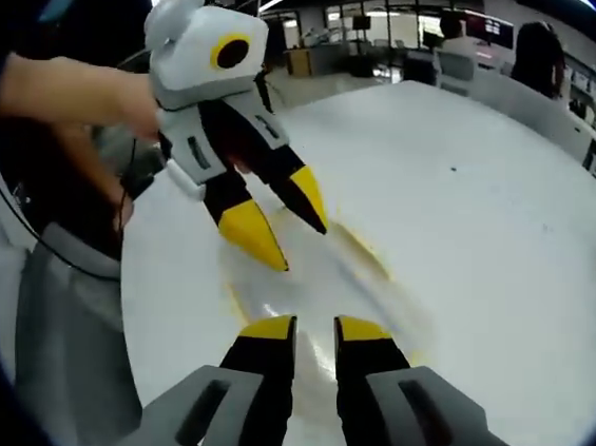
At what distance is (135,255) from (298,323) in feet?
1.025

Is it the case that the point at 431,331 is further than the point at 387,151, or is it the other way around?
the point at 387,151

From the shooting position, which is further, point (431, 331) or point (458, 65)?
point (458, 65)

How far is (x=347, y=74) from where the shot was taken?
13.721ft

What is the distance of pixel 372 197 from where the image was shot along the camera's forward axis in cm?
30.6

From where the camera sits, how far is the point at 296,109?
0.631 meters

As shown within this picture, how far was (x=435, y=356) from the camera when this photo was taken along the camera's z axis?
5.96 inches

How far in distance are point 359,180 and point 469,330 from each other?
0.263 m

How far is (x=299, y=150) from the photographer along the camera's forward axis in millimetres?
436

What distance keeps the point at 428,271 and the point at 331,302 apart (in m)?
0.113

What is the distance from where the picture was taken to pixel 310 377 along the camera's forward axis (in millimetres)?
167

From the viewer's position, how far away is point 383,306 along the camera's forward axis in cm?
20.1

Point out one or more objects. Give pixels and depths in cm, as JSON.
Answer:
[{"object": "container", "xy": [319, 278], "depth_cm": 23.7}]

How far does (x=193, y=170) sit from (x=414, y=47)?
5.428m

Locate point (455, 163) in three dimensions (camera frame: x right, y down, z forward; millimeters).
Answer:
(288, -109, 328)

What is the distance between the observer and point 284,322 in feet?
0.344

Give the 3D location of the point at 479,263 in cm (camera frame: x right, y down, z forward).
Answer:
(21.5, 5.0, 19.9)

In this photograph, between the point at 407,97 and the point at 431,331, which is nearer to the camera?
the point at 431,331
